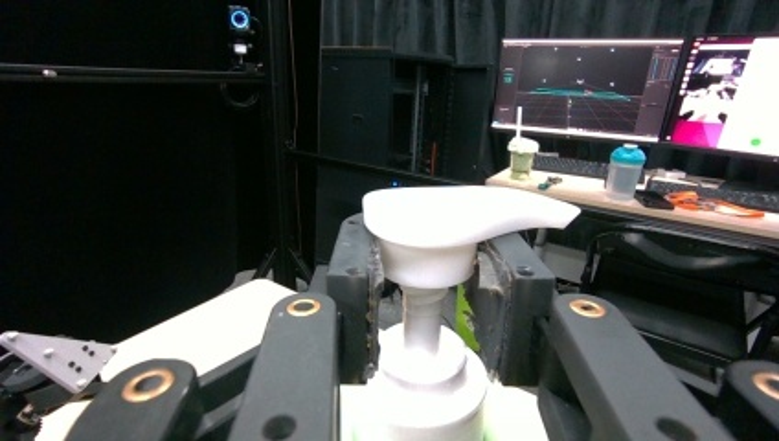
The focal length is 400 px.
A ruler laid along the bottle at pixel <629, 158> would read about 16.8cm.
The distance between the lens and the bottle at pixel <629, 158> is 111.6cm.
